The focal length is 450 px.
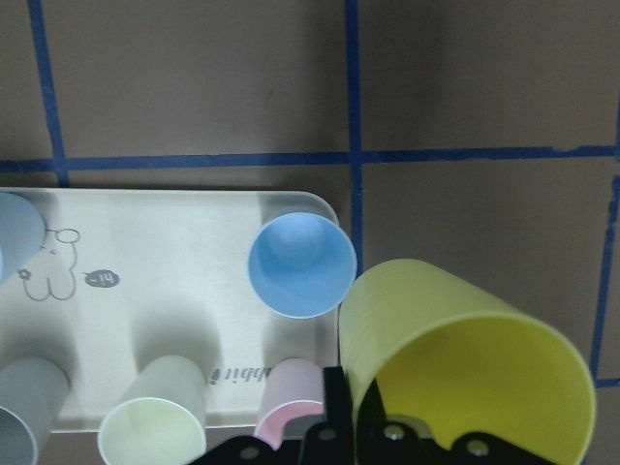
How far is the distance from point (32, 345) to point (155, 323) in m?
0.108

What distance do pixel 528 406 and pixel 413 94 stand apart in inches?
10.86

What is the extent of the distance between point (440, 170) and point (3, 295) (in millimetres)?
388

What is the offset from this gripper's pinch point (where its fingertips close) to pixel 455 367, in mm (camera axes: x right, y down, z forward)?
(51, 2, 40)

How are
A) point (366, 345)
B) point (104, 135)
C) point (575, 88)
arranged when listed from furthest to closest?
point (575, 88)
point (104, 135)
point (366, 345)

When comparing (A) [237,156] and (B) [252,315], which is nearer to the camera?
(A) [237,156]

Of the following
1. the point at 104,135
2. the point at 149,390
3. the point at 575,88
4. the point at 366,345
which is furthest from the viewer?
the point at 575,88

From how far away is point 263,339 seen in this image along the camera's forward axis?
0.409m

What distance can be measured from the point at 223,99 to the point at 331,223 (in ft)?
0.471

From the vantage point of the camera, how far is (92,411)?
16.10 inches

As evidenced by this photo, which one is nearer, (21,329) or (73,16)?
(73,16)

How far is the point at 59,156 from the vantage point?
0.359 metres

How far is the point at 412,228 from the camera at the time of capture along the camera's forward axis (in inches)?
15.80

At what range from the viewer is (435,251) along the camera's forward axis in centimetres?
40.9

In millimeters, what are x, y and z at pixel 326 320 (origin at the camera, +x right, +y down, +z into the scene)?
(13, 78, 410)

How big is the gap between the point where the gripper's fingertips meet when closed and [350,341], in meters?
0.019

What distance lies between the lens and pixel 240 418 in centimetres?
42.4

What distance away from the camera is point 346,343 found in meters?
0.169

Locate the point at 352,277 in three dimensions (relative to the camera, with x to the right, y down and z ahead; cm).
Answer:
(2.7, 3.0, 31.2)

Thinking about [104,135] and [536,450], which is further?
[104,135]

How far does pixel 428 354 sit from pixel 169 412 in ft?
0.752

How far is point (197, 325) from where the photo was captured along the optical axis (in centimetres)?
40.0

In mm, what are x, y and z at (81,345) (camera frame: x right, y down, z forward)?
(-203, 98, 395)

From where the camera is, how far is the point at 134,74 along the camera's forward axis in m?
0.349

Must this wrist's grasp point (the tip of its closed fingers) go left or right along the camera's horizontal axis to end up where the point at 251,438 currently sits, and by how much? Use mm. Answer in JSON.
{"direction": "left", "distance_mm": 27}

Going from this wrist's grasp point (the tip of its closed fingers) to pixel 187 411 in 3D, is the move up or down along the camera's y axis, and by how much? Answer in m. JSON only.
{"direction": "down", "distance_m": 0.073}

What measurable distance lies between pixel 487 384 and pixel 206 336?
278 mm
